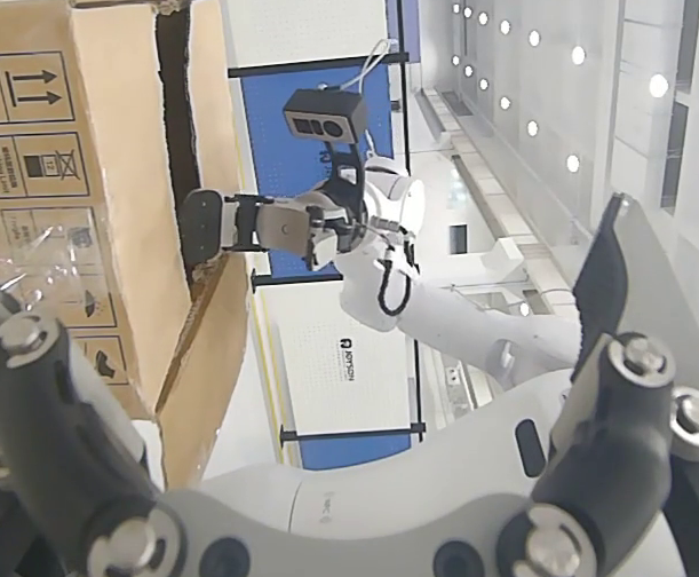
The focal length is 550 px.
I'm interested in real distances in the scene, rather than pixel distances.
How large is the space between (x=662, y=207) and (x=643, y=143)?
2.773ft

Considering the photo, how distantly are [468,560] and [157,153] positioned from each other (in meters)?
0.31

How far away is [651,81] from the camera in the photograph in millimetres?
6246

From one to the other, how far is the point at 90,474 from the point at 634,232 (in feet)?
0.34

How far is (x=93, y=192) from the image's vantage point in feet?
0.86

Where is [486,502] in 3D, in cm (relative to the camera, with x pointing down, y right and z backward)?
(2.6, 1.7, -7.4)

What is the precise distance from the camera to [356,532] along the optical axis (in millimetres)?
596

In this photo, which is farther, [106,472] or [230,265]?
[230,265]

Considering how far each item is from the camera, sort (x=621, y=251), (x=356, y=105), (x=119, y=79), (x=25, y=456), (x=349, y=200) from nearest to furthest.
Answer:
(x=25, y=456) < (x=621, y=251) < (x=119, y=79) < (x=356, y=105) < (x=349, y=200)

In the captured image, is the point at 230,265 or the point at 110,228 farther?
the point at 230,265

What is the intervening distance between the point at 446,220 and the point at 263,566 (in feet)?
27.26

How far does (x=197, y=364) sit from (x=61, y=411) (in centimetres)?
34.9

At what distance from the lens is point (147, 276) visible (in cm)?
32.0

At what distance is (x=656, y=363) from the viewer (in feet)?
0.28

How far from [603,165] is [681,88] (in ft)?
4.97

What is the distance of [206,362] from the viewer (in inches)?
17.25

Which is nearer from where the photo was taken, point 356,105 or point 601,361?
point 601,361

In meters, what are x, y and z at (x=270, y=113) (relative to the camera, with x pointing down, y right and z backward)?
(-1.018, -0.468, -3.116)

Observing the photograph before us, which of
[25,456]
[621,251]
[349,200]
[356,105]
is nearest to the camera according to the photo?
[25,456]

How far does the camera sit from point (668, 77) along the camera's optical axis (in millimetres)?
6042

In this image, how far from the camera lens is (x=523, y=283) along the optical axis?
777.0 centimetres

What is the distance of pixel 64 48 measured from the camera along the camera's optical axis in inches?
8.90

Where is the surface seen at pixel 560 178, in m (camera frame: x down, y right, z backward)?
(-1.649, 3.203, -8.160)
